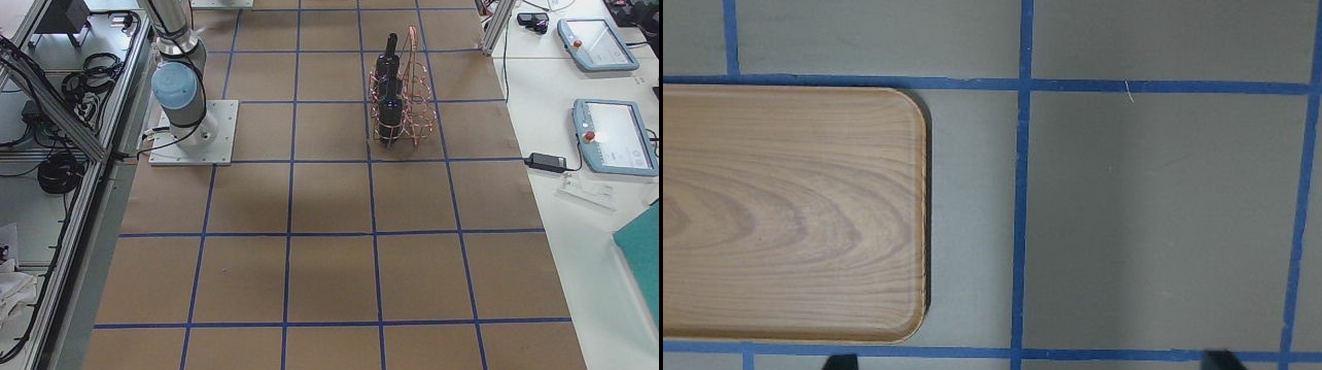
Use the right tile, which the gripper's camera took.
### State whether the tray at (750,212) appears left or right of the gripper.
left

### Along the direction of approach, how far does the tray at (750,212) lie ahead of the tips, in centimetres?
approximately 31.9 centimetres

